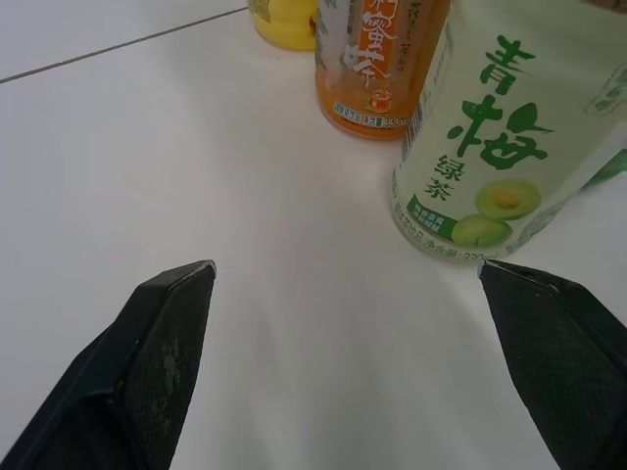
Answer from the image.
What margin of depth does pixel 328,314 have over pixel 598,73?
7 cm

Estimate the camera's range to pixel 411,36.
13 cm

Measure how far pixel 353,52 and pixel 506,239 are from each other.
9 cm

